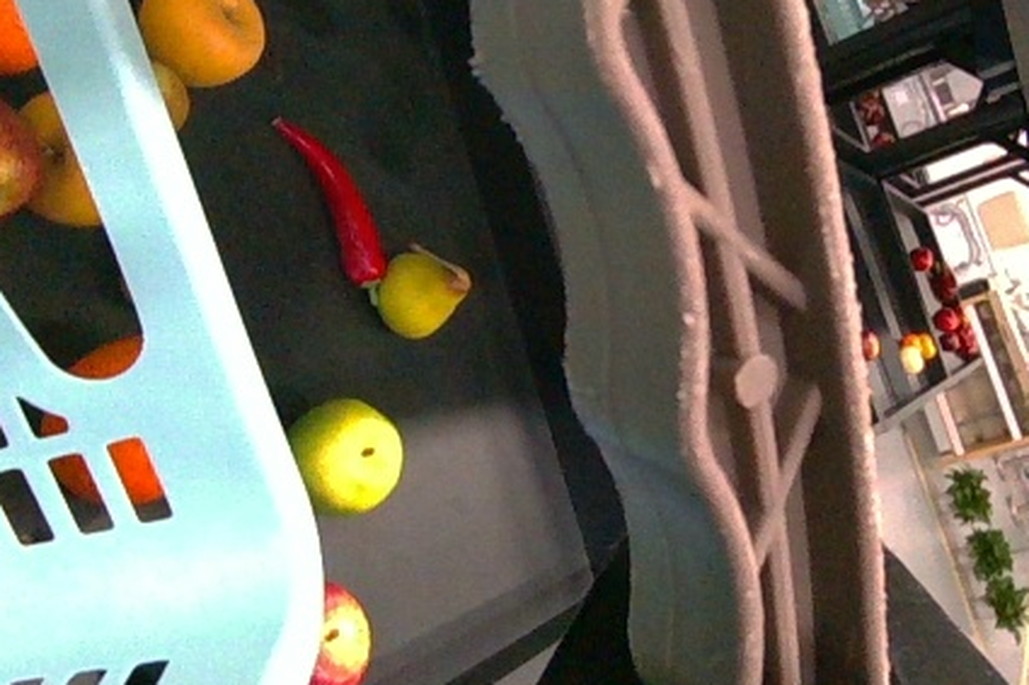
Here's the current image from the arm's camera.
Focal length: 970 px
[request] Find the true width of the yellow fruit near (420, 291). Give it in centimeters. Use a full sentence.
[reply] The width of the yellow fruit near (420, 291) is 6.0cm.
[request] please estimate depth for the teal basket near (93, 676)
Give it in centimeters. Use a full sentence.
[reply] The depth of the teal basket near (93, 676) is 22.0cm.
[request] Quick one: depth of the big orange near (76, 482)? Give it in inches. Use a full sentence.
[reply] The big orange near (76, 482) appears at a camera distance of 9.5in.
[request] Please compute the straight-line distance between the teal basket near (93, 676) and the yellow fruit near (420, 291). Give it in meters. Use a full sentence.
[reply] A straight line from the teal basket near (93, 676) to the yellow fruit near (420, 291) would be 0.573m long.
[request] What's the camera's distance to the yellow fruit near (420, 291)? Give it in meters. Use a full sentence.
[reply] In this image, the depth of the yellow fruit near (420, 291) is roughly 0.783m.
